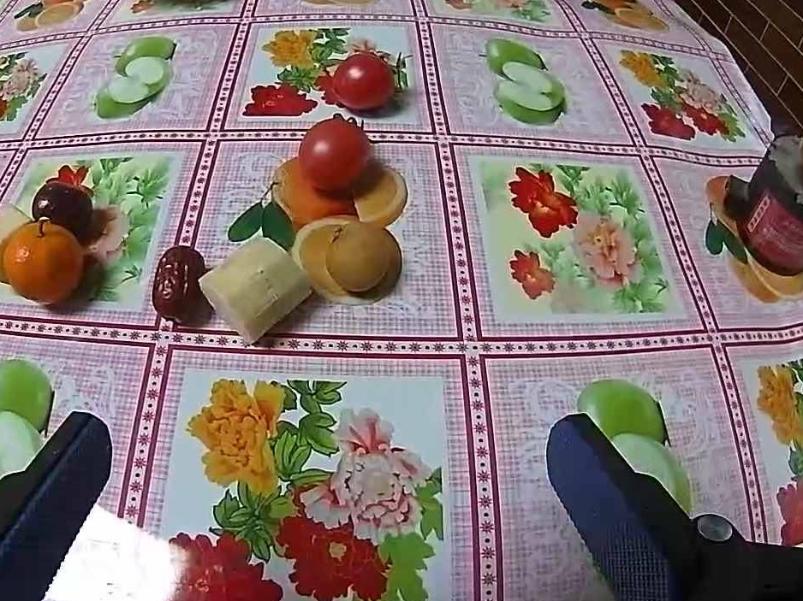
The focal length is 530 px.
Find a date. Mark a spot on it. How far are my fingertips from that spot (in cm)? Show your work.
Where the fingertips would meet: pixel (331, 410), depth ~ 12.9 cm
Date: pixel (176, 296), depth ~ 19.9 cm
Ahead = object depth - fingertip depth = 19.9 - 12.9 = 7.0 cm
Right of the fingertips ~ -5.9 cm
Down from the fingertips ~ -2.4 cm
Total distance = sqrt(ahead**2 + right**2 + down**2) = sqrt(7.0**2 + (-5.9)**2 + (-2.4)**2) = 9.5 cm
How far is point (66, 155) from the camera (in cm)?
27.2
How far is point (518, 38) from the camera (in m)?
0.328
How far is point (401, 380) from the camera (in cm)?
19.4
